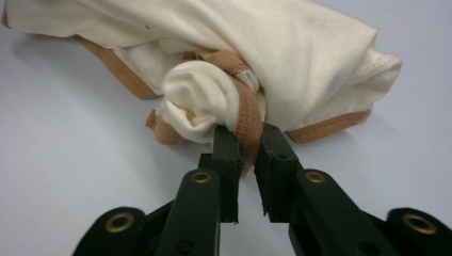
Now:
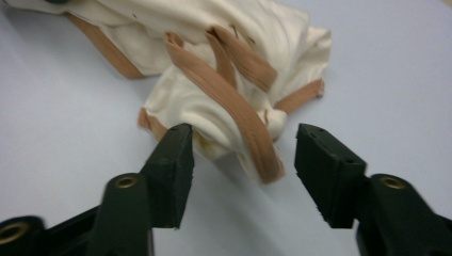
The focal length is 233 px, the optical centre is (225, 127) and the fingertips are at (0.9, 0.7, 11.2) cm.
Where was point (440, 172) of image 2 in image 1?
out of view
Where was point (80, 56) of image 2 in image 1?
[92, 79]
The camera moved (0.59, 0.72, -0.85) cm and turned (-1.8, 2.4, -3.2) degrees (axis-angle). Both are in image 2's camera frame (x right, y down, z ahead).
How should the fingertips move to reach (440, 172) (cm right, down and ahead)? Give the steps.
Same point in image 1: out of view, so can't triangulate
Depth ≈ 18.1 cm
Right of the camera ≈ 16.9 cm
Down from the camera ≈ 3.5 cm
From the fingertips = (right, down, depth) - fingertips = (16.9, 3.5, 18.1) - (0.9, 0.7, 11.2) = (16.0, 2.8, 6.9) cm
Between the fingers? no
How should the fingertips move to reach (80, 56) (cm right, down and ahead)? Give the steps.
Same point in image 1: (92, 79)
Lens distortion: small
Corrected for the turn = (92, 79) rotated by (1.8, -2.4, 3.2) degrees = (81, 62)
Parallax in y = 62 - 56 = 6 px, too small to triangulate
Depth ≈ 17.3 cm
Right of the camera ≈ -10.9 cm
Down from the camera ≈ -5.4 cm
From the fingertips = (right, down, depth) - fingertips = (-10.9, -5.4, 17.3) - (0.9, 0.7, 11.2) = (-11.8, -6.1, 6.1) cm
Between the fingers? no
